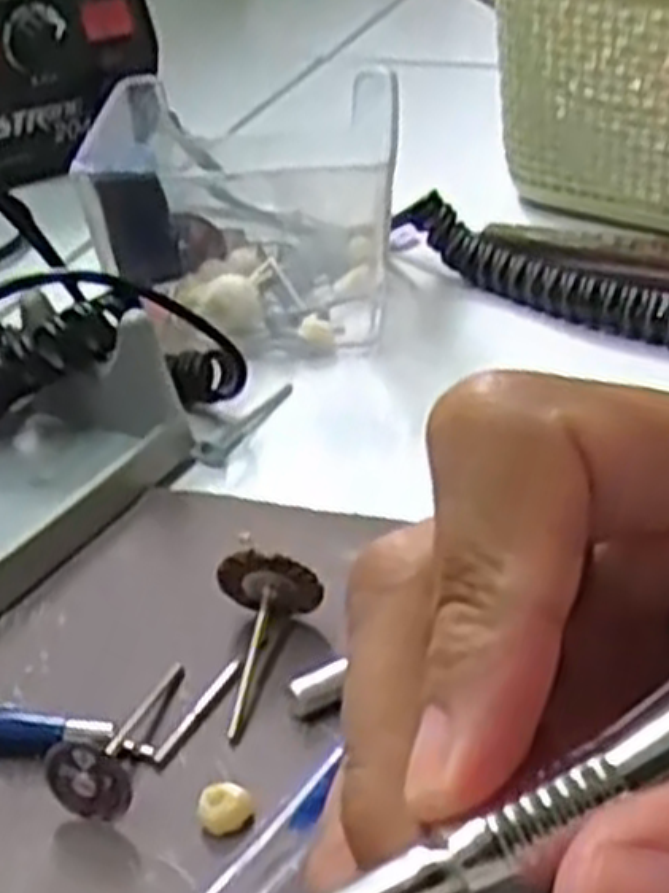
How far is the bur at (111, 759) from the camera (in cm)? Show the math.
Edge pixels: (44, 770), (184, 676)
Physical span ≈ 3.5 cm
Span in pixels = sqrt((184 - 44)^2 + (770 - 676)^2) = 169 px
Focal length ≈ 1260 px
Depth = focal length * physical span / span in pixels = 1260 * 3.5 / 169 = 26.1 cm
